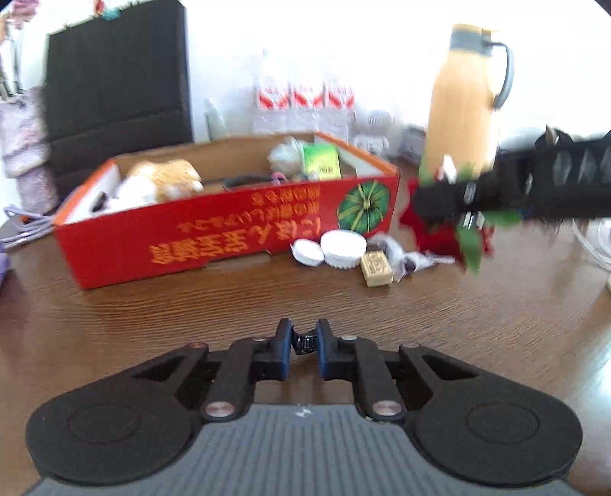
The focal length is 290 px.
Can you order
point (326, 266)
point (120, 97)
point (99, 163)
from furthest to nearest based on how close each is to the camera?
point (99, 163), point (120, 97), point (326, 266)

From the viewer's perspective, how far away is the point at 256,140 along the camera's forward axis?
0.403 metres

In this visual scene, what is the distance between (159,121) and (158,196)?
129mm

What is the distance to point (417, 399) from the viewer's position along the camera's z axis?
0.230 feet

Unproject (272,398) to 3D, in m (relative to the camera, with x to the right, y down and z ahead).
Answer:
(-0.018, 0.081, 0.148)

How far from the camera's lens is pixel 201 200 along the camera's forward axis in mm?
207

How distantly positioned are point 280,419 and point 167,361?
0.046m

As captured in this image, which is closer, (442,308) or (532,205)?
(532,205)

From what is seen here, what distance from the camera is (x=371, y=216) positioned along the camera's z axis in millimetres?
273

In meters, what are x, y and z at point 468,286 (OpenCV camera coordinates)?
(0.149, 0.028, 0.230)

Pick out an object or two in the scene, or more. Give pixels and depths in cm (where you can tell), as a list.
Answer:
- small dark wrapper (303, 342)
- counter (152, 316): 19.3 cm

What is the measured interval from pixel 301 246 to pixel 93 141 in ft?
1.233

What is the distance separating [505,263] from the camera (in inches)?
10.29

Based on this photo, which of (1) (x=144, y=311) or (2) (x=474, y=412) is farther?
(1) (x=144, y=311)

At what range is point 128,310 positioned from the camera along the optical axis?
19.6 cm

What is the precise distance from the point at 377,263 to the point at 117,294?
0.227m

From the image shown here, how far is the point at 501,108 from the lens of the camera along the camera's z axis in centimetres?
33.3

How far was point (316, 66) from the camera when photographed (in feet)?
1.425
